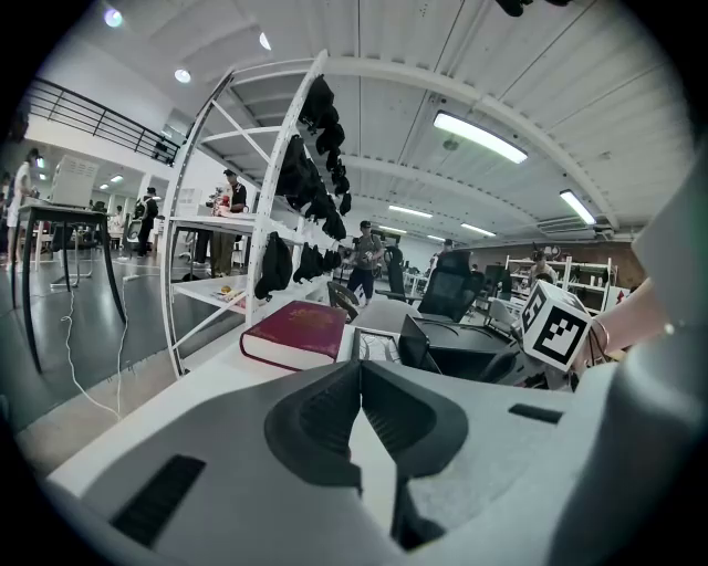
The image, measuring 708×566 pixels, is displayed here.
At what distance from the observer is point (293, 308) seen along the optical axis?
37.6 cm

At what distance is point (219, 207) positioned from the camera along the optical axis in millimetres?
579

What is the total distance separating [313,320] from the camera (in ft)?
1.11

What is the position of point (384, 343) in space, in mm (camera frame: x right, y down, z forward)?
(63, 145, 367)

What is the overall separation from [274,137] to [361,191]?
13.624 feet

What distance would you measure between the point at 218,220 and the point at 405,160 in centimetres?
315.1

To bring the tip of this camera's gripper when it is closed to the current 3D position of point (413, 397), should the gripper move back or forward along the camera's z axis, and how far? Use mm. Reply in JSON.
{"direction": "back", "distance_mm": 51}

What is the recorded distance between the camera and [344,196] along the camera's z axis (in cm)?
198.4

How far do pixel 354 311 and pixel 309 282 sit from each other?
1.438ft

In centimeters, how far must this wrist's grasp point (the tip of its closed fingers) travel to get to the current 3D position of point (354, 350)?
21.8

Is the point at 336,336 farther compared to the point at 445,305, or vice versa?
the point at 445,305

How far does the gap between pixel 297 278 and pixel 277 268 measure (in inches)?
15.01

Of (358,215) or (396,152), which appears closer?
(396,152)

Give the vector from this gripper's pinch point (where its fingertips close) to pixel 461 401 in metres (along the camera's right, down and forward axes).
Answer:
(0.031, -0.008, -0.062)

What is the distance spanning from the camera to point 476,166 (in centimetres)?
209.5

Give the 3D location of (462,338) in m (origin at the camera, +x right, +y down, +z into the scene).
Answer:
(0.221, 0.123, 0.304)

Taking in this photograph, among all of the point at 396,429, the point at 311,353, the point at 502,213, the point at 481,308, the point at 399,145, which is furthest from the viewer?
the point at 481,308

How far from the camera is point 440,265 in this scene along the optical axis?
1215 mm

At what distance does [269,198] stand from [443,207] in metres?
4.67

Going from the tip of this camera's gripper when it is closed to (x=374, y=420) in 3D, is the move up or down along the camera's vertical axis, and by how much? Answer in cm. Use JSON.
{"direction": "down", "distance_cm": 3.3}

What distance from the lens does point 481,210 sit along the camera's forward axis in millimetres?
3478

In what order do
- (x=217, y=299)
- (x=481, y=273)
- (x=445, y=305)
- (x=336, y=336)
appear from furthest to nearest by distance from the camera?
(x=445, y=305) > (x=481, y=273) > (x=217, y=299) > (x=336, y=336)

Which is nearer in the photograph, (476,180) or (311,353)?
(311,353)

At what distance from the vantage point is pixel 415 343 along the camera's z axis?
0.952 ft

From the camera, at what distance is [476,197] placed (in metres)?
2.84

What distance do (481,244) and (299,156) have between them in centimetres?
541.6

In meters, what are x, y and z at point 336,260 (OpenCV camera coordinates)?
(-0.248, -0.247, 2.044)
